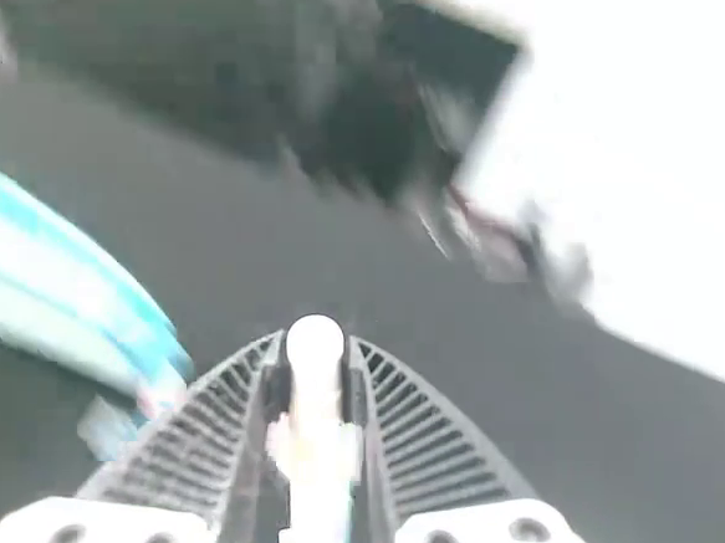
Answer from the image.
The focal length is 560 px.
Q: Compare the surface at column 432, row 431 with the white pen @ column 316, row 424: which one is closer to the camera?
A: the surface at column 432, row 431
